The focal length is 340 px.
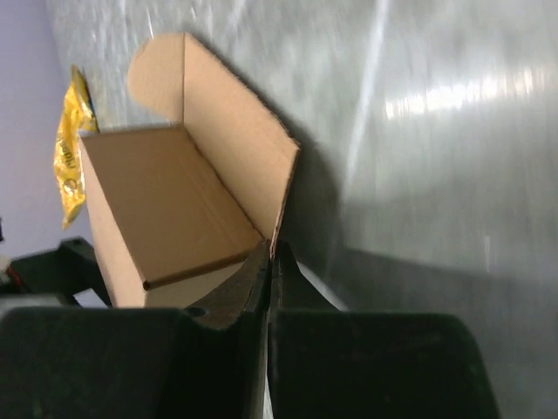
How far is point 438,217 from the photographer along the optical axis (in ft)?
0.31

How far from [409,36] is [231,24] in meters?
0.09

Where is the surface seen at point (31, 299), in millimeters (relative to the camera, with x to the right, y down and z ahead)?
(-157, 57, 210)

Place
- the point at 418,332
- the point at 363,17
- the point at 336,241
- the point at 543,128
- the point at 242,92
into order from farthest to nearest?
the point at 242,92 → the point at 336,241 → the point at 363,17 → the point at 543,128 → the point at 418,332

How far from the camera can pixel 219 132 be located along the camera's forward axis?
0.17 m

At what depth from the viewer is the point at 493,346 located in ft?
0.29

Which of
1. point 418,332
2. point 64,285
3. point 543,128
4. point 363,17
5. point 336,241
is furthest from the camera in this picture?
point 64,285

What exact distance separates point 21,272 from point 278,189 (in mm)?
256

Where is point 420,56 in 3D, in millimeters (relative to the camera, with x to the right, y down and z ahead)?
(35, -39, 88)

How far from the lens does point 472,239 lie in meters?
0.09

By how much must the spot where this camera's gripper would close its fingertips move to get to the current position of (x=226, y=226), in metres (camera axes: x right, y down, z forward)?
(-0.021, -0.010, 0.005)

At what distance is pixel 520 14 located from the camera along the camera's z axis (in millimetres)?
69

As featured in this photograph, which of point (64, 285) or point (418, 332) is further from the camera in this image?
point (64, 285)

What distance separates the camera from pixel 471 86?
0.08 metres

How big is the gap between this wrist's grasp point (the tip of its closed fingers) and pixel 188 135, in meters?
0.09

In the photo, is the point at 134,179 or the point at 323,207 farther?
the point at 134,179

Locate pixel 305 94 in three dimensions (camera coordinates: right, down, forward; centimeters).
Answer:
(0.7, -4.1, 12.5)

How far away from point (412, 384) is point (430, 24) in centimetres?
8.5

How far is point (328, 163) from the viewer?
4.84 inches

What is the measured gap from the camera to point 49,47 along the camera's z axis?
0.63 m

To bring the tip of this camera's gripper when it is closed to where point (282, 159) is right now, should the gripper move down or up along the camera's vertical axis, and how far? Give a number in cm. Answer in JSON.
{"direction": "up", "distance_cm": 3.7}

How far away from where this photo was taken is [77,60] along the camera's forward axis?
48.5 centimetres

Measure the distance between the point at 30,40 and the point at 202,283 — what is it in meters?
0.72

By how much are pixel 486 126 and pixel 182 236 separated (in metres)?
0.12

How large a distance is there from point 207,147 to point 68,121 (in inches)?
16.59

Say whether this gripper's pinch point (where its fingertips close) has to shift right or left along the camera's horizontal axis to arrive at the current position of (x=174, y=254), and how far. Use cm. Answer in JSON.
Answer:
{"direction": "left", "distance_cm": 4.0}

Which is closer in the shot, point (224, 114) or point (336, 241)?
point (336, 241)
